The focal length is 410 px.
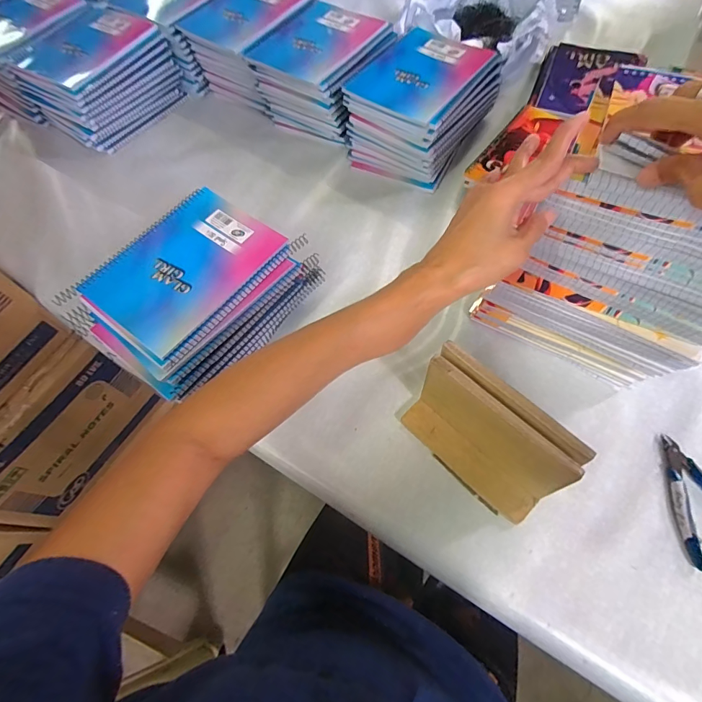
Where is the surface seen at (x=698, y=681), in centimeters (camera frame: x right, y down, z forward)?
(30.1, 28.5, 35.2)

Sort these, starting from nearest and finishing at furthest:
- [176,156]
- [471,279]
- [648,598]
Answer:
[471,279]
[648,598]
[176,156]

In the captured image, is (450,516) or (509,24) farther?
(509,24)

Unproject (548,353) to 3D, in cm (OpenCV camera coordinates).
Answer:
(24.5, 0.3, 49.8)

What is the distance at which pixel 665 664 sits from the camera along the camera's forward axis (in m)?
0.358

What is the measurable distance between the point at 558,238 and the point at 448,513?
0.289 meters

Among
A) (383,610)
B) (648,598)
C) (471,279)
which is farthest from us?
(383,610)

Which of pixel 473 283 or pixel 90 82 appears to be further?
pixel 90 82

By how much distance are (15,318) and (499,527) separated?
0.682m

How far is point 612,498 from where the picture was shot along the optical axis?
1.374 feet

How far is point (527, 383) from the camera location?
1.588 ft

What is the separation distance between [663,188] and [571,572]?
0.349 meters

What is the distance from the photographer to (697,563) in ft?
1.274

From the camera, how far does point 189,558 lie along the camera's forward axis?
1.221m

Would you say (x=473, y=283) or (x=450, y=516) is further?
(x=450, y=516)

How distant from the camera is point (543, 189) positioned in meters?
0.292

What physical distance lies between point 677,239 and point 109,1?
1016mm

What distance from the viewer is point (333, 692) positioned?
1.004 feet

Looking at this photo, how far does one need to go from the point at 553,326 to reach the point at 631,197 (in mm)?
174

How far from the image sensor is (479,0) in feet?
2.562

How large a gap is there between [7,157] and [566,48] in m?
1.037

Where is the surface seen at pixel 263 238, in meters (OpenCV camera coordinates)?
(-0.105, -0.135, 0.486)

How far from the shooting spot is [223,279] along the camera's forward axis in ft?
1.513
